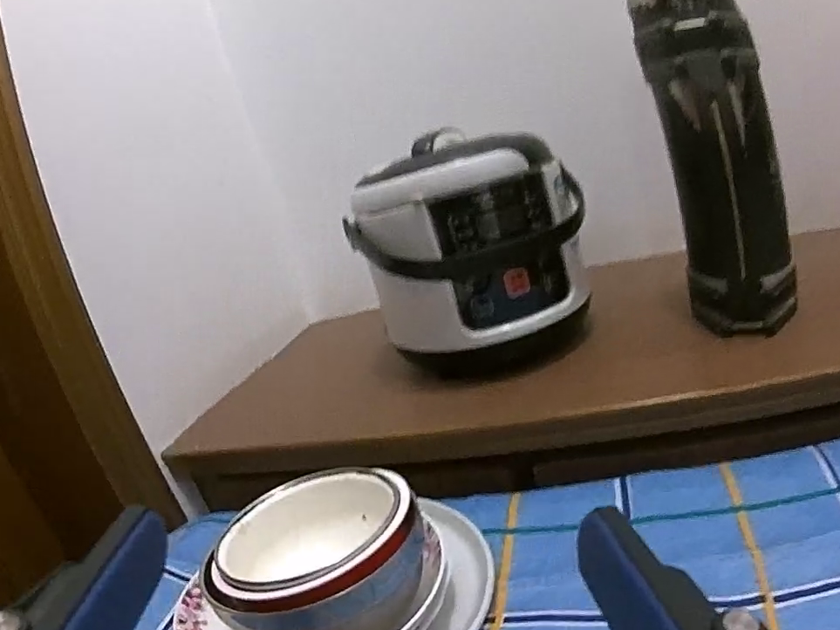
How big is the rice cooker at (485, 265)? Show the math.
True size ≈ 21.4 cm
Endpoints: (430, 132), (524, 358)
Size in pixels = √((524 - 430)² + (358 - 132)²) = 245 px
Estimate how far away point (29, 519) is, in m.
0.565
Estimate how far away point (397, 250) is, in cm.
44.3
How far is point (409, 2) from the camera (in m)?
0.618
